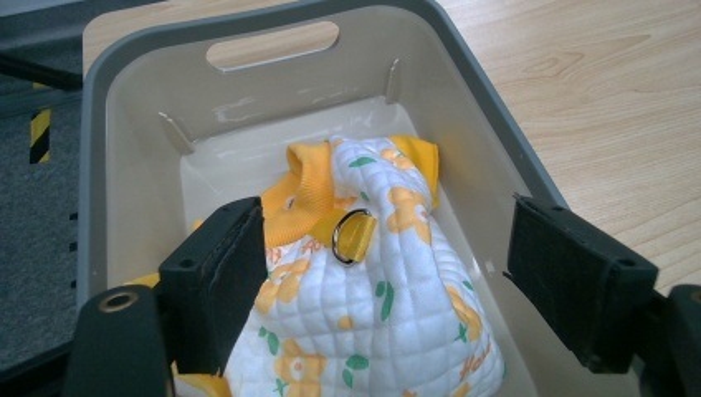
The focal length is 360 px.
Operator: Camera-to-grey bin at (488,124) range? Roughly is fine.
Robot: 0.18 m.
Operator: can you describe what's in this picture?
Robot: a white quilted fabric item with yellow-orange flowers, yellow trim and a metal ring lies in a beige and grey plastic bin, with black gripper fingers reaching in from both sides.
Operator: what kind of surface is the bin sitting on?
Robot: a light wood-grain tabletop
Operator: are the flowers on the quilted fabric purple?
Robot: no, the flowers on it are yellow-orange.
